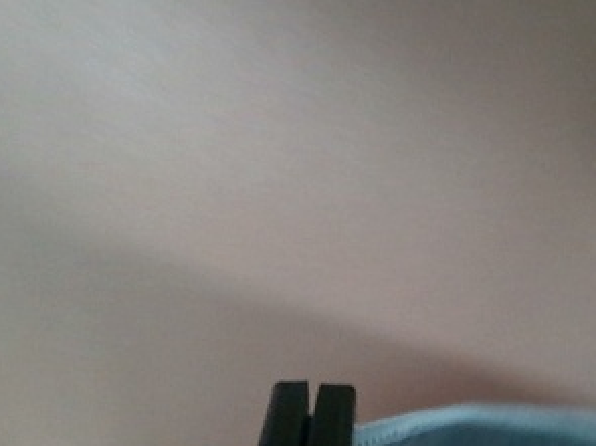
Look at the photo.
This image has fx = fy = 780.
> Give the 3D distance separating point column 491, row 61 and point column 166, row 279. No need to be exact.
Roughly 6 inches in a straight line.
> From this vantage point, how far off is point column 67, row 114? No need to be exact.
It's 13 inches away.
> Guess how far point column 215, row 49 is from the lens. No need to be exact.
Estimated at 13 inches.
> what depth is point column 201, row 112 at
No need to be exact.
I'd estimate 13 inches.
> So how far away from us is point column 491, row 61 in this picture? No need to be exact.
Its depth is about 12 inches.
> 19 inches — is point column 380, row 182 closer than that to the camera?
yep
